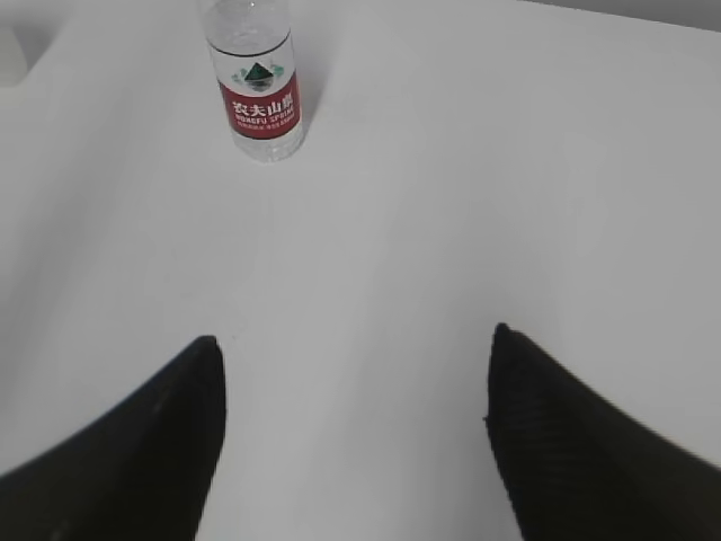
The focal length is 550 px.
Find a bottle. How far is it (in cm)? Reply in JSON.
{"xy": [246, 30], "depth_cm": 38.3}
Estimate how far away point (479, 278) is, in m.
0.449
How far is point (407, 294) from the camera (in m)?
0.441
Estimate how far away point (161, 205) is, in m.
0.478
